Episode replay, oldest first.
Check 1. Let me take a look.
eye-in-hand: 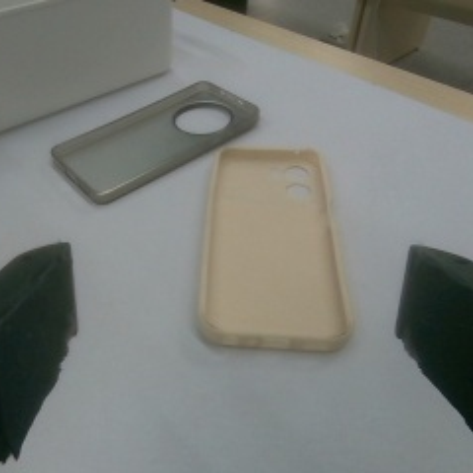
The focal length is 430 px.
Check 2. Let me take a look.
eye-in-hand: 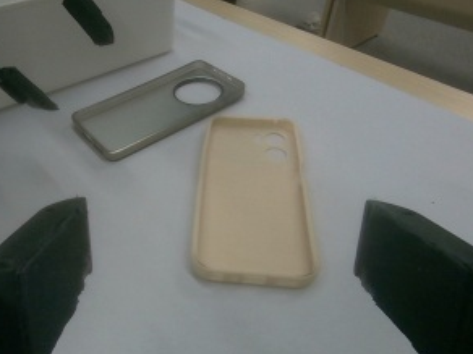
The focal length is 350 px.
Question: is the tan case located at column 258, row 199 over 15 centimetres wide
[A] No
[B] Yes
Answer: A

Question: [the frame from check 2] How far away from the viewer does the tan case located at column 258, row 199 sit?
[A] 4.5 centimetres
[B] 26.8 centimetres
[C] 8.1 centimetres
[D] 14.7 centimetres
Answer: B

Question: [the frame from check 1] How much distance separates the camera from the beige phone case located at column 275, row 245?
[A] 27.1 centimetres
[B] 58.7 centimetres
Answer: A

